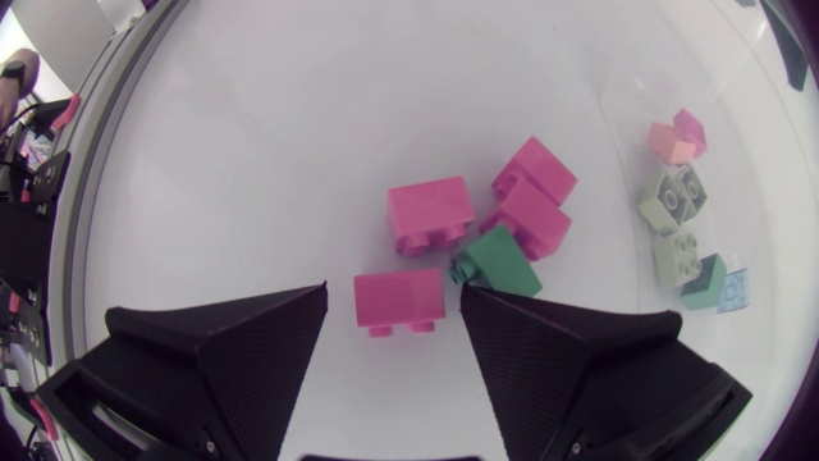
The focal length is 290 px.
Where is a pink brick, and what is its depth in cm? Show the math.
Pixel: (399, 296)
Edges: (356, 307), (443, 299)
Size in the image = √((443 − 356)² + (307 − 299)²) = 87 px
Actual size ≈ 3.2 cm
Distance = focal length × actual size ÷ size in the image = 290 × 3.2 ÷ 87 = 10.7 cm
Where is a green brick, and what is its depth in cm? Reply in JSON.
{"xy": [490, 266], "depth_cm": 10.7}
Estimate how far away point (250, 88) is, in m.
0.166
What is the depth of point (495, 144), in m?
0.160
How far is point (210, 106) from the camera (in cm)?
16.2
